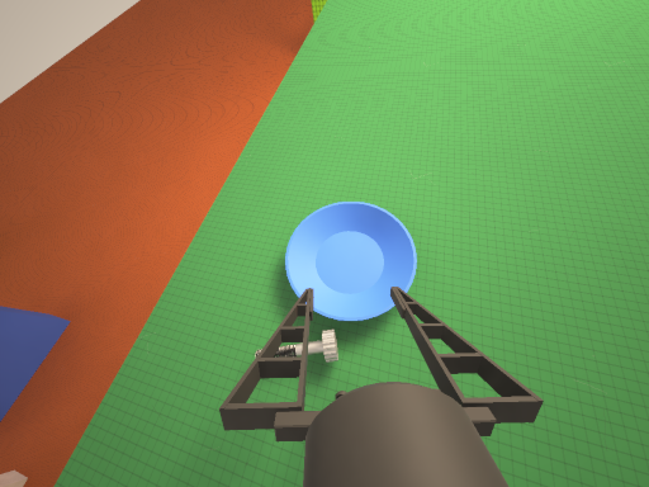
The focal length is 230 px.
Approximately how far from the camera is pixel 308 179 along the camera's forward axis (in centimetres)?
34.9

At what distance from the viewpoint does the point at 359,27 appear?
55.4 centimetres

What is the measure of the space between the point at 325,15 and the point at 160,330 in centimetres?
79.9

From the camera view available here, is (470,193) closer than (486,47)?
Yes

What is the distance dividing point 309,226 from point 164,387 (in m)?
0.23

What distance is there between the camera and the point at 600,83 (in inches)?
14.48

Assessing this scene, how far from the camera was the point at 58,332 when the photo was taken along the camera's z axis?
1253mm

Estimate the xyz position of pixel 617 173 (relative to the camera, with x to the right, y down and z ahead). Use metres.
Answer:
(0.369, -0.088, 0.290)

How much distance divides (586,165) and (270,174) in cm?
43.0

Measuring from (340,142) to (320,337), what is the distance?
29.8cm

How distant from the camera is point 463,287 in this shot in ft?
0.82

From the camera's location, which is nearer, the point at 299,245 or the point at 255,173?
the point at 299,245

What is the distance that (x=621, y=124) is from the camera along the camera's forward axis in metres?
0.32

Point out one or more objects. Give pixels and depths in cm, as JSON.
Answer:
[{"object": "plate", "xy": [350, 259], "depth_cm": 27.7}, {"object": "bolt", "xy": [313, 348], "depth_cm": 22.2}]

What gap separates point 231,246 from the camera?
1.019ft

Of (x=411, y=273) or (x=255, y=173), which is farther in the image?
(x=255, y=173)

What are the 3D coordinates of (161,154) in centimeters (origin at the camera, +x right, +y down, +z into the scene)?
(-133.6, -73.3, 189.7)

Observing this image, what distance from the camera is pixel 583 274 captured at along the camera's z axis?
0.791ft
